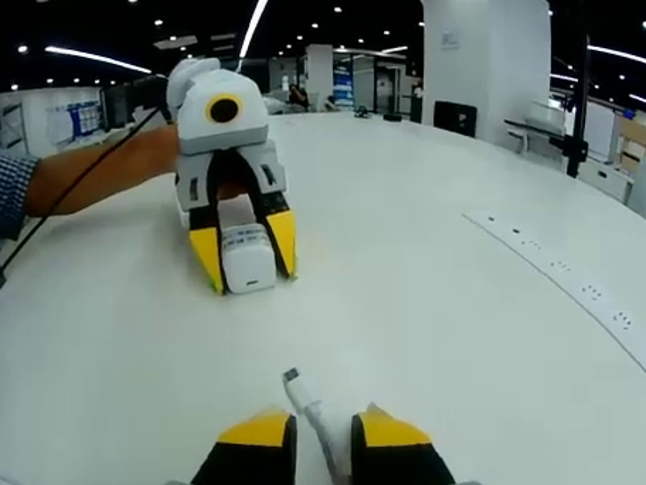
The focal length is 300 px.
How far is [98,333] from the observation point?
156 mm

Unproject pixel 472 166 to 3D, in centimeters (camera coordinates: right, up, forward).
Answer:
(31.4, 16.5, 56.1)

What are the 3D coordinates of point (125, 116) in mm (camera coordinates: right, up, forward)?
(-4000, 2656, 4737)

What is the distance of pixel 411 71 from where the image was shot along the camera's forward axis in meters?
3.283

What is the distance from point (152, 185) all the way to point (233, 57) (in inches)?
249.07

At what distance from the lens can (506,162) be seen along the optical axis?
2.165 ft

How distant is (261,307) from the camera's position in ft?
0.617

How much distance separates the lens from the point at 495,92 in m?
2.109

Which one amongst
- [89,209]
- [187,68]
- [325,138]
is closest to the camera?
[187,68]

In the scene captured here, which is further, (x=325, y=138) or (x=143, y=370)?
(x=325, y=138)

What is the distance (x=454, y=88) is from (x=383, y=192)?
2.823 m

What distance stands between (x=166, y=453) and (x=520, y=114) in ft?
10.713

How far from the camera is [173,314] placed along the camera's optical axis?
0.179 metres

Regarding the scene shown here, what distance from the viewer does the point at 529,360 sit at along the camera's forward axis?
0.138 meters

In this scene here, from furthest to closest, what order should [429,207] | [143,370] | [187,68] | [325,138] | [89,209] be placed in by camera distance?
1. [325,138]
2. [89,209]
3. [429,207]
4. [187,68]
5. [143,370]

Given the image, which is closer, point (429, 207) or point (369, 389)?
point (369, 389)

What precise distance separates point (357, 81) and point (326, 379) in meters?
6.703

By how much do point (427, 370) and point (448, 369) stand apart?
0.013m

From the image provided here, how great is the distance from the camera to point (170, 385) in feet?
0.426

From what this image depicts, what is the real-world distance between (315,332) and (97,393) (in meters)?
0.138

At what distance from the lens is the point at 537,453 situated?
0.086 m

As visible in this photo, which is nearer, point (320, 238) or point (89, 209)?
point (320, 238)

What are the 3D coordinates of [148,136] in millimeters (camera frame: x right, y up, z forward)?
(-204, 128, 293)
